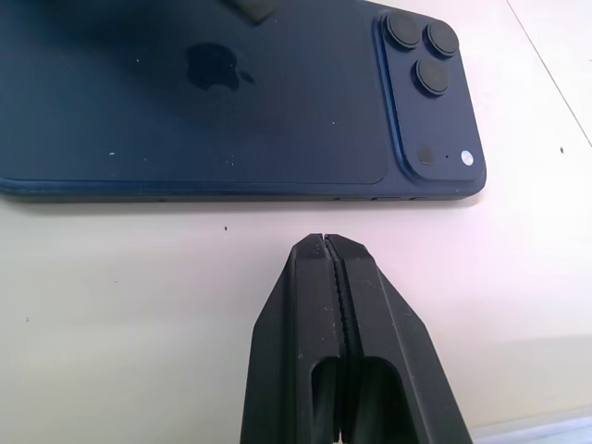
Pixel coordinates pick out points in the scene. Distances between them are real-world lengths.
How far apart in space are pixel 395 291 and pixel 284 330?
0.023 meters

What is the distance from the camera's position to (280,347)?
0.201 feet

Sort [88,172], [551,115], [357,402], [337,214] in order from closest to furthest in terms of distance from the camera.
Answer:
[357,402], [88,172], [337,214], [551,115]

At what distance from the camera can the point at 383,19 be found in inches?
5.89

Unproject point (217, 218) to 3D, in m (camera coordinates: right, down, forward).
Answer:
(-0.022, -0.001, 0.108)

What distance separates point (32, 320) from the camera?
0.089 m

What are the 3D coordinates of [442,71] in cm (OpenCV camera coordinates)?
(6.4, -6.4, 15.3)

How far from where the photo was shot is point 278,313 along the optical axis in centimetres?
6.7

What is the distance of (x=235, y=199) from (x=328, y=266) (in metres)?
0.046

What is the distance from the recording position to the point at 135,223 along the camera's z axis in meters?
0.101

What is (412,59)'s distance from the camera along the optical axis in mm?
152

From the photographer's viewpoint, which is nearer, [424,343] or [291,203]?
[424,343]

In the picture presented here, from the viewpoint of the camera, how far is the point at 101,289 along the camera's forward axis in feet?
0.310

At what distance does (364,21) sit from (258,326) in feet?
0.448

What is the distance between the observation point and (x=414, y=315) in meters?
0.066

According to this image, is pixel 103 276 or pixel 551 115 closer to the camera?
pixel 103 276

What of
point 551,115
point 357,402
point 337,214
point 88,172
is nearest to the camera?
point 357,402

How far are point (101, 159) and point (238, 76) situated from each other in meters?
0.049

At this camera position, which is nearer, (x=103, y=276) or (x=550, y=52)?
(x=103, y=276)

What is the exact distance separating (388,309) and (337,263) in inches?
0.59

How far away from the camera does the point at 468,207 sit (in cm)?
14.6

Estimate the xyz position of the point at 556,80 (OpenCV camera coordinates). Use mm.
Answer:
(152, -82, 207)
